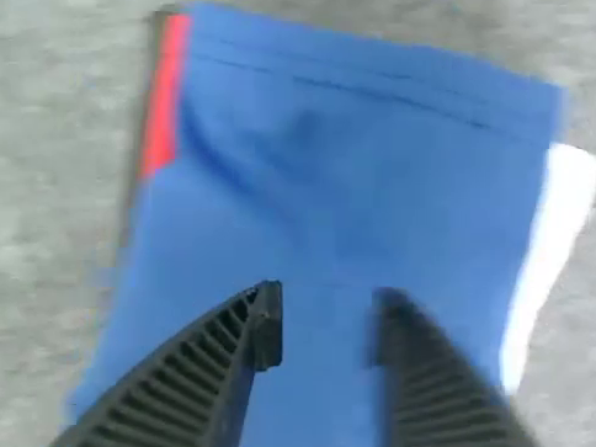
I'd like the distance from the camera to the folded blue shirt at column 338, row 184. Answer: The depth is 22.4cm.
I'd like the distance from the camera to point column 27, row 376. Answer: The depth is 25.3cm.
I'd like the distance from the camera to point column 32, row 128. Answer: The depth is 24.7cm.
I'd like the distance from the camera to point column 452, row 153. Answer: The depth is 21.6cm.
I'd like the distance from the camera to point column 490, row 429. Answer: The depth is 8.7cm.
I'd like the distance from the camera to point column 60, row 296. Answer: The depth is 25.3cm.
